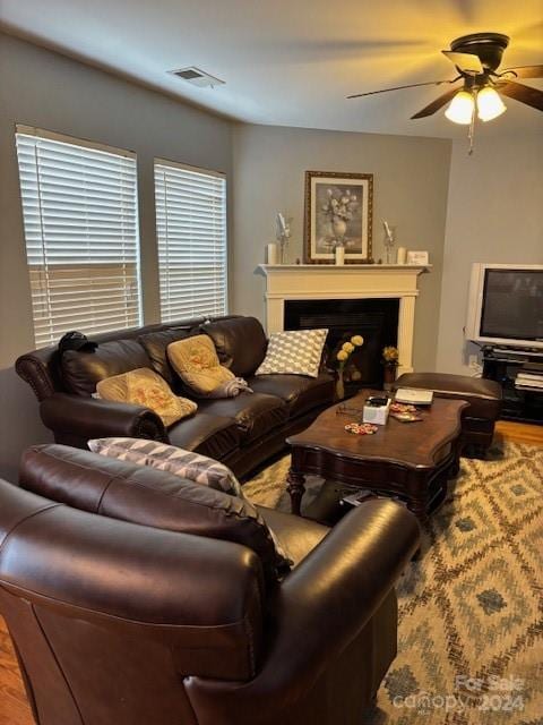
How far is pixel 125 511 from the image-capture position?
121 centimetres

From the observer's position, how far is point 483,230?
523 cm

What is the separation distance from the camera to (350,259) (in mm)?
5191

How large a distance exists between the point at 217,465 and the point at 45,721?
0.85 m

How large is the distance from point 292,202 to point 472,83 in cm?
241

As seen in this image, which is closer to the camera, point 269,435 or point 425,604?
point 425,604

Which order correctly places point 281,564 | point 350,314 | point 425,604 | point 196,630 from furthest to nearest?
point 350,314, point 425,604, point 281,564, point 196,630

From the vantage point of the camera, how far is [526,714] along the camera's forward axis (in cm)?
169

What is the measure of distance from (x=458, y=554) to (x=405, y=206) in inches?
145

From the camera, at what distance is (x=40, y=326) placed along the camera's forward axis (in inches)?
126

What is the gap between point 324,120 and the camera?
4602mm

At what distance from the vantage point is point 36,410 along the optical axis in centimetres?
327

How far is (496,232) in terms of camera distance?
5188mm

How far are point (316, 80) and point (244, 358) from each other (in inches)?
78.1

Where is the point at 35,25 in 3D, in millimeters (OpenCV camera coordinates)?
(-1212, -1730, 2727)

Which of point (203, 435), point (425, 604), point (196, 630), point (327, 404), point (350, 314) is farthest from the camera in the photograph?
point (350, 314)

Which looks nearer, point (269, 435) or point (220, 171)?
point (269, 435)

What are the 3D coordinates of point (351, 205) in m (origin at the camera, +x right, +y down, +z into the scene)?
(0.77, -1.52, 5.13)

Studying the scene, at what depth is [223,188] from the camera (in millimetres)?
4848

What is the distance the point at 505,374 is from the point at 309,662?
14.3ft

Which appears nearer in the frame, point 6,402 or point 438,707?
point 438,707

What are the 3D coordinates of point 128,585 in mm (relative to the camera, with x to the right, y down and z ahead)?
(-261, 405, 967)

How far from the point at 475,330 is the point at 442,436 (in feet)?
8.09
